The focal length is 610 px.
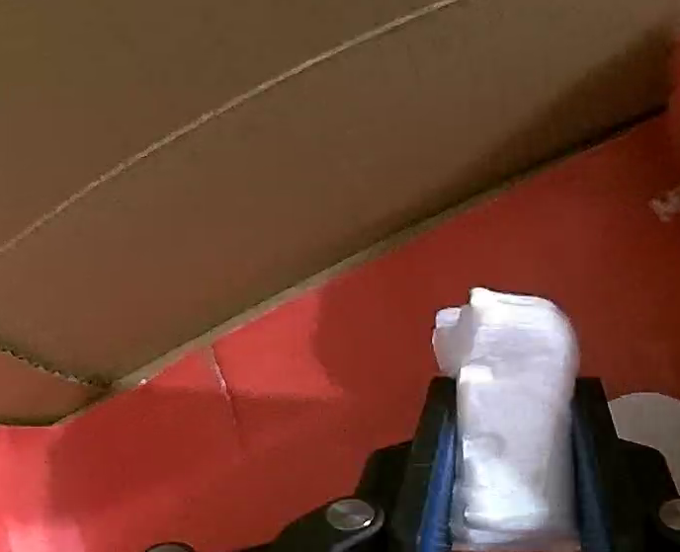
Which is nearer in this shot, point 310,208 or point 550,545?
point 550,545

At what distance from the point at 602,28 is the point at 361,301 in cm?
8.7

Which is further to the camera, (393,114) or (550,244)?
(550,244)

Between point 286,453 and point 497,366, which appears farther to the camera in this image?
point 286,453

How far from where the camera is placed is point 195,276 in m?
0.141

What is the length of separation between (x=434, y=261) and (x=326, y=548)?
0.089 metres

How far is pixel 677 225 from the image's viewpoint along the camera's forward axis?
13.4 cm

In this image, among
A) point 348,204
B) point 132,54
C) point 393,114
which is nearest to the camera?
point 132,54

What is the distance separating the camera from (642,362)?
12.6 centimetres

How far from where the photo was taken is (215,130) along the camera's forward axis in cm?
10.6

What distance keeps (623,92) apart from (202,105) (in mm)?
98

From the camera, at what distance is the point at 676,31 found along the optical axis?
115mm

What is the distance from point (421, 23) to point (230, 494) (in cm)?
11.8

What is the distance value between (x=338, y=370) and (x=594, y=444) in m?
0.073

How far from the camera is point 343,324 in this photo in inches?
6.03

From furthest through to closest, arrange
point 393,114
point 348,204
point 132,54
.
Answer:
1. point 348,204
2. point 393,114
3. point 132,54

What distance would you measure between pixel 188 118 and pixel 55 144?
0.024 m

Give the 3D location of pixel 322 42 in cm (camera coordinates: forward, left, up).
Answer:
(9.7, 0.4, 3.8)

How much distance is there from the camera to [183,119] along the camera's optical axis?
0.101m

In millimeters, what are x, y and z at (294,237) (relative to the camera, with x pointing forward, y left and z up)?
(141, 11, 9)

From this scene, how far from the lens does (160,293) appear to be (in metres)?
0.142

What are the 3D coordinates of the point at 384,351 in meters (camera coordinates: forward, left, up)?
(0.147, -0.011, -0.018)

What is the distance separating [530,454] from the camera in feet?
0.316
